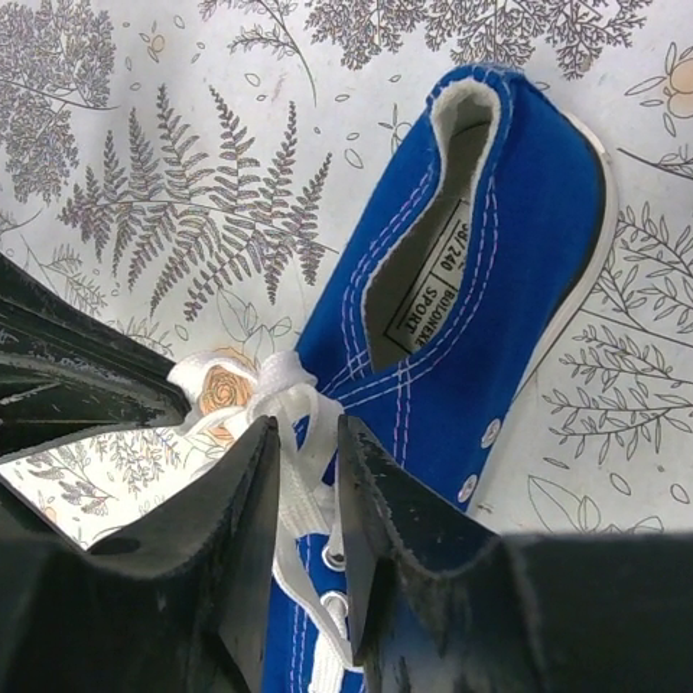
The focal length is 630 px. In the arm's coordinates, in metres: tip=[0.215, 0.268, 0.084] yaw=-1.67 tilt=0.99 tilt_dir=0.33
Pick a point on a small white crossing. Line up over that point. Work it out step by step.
Small white crossing: pixel (277, 387)
Going straight down, the gripper lands at: (315, 428)
Offset right in the image: about -0.011 m
Offset up in the image: about 0.010 m
Image right, in the arm's axes = (cos(yaw), sin(yaw)) = (cos(-1.67), sin(-1.67)) = (-0.099, -0.995)
Image up, in the arm's axes = (-sin(yaw), cos(yaw)) = (0.995, -0.099)
Move = offset right * image right + offset up * image up = -0.011 * (-0.099, -0.995) + 0.010 * (0.995, -0.099) = (0.011, 0.010) m
Goal = tip + move = (0.215, 0.268) + (0.011, 0.010) = (0.226, 0.278) m
Length of the move = sqrt(0.011^2 + 0.010^2) = 0.015 m
Lined up to begin with (within 0.02 m)? 0.015 < 0.02, so yes
